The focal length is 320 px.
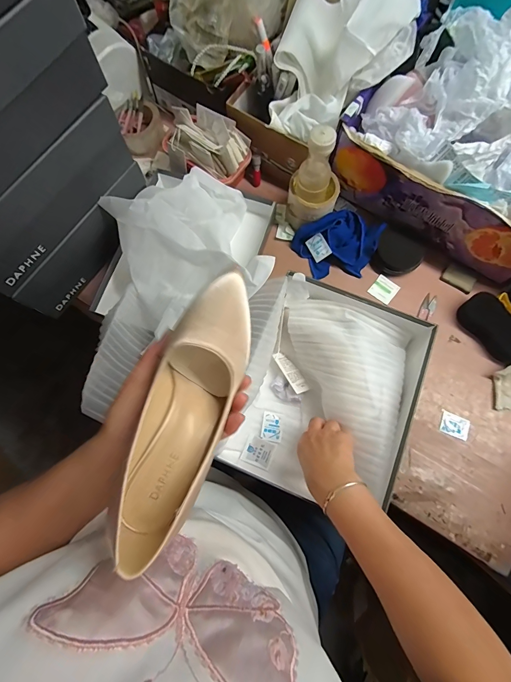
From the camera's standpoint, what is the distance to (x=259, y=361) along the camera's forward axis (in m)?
0.48

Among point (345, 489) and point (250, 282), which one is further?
point (250, 282)

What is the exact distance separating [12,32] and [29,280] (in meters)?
0.30

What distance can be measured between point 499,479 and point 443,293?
1.071ft

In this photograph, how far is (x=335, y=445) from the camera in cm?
42.0

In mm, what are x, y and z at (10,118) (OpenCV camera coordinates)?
(-272, -247, 356)

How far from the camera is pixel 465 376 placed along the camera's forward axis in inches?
22.32

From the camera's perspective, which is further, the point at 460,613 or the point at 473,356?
the point at 473,356

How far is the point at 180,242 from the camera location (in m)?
0.51

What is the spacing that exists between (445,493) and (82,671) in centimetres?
51.7

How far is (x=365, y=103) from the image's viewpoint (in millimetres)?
542

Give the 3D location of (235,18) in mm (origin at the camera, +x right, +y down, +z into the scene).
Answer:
(-35, -552, 549)

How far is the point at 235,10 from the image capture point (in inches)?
21.25

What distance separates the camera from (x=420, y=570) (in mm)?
314

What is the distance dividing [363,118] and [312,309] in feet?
1.14

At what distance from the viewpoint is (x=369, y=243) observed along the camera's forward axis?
1.931 ft

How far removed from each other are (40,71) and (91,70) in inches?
2.84

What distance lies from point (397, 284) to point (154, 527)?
561mm

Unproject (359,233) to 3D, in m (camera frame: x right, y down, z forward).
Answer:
(0.188, -0.194, 0.578)

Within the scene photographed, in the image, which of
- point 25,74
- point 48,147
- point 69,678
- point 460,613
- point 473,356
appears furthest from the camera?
point 473,356

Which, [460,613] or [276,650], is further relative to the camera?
[460,613]

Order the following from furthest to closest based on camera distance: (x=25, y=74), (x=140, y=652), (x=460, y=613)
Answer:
(x=25, y=74)
(x=460, y=613)
(x=140, y=652)

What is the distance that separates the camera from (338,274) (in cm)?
61.5
